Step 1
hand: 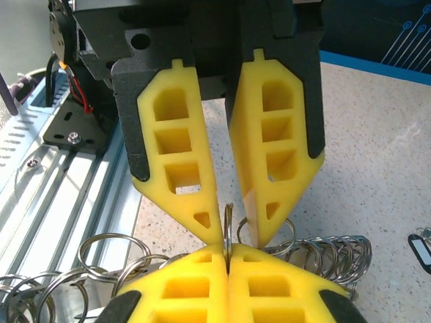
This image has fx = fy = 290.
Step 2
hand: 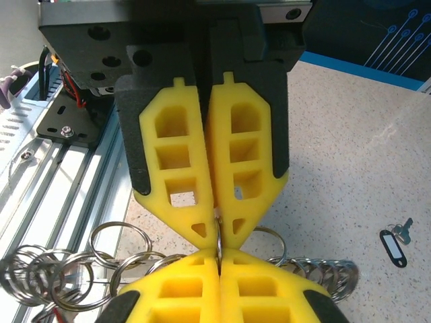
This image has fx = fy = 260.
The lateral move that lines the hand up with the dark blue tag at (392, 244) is 22.8 cm right.
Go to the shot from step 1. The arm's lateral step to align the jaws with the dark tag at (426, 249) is 24.3 cm right.
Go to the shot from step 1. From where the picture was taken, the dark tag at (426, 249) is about 34.4 cm away.
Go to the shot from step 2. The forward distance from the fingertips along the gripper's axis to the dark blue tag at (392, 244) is 19.2 cm.
